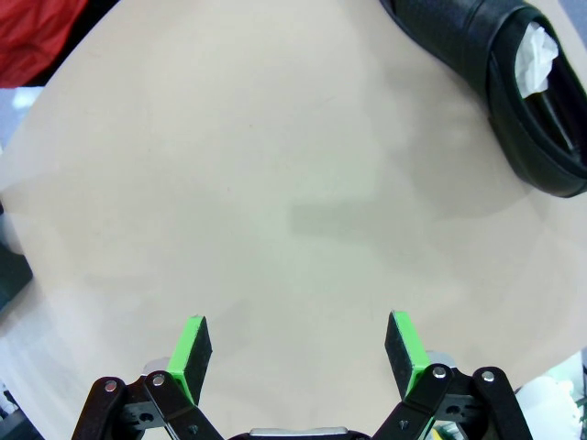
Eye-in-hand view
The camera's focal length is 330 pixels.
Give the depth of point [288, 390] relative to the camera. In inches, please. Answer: about 13 in
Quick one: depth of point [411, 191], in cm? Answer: about 26 cm
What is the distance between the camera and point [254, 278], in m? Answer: about 0.31 m
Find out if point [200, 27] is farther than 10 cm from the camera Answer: yes
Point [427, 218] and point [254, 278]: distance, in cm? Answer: about 17 cm
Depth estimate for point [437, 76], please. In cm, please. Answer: about 24 cm
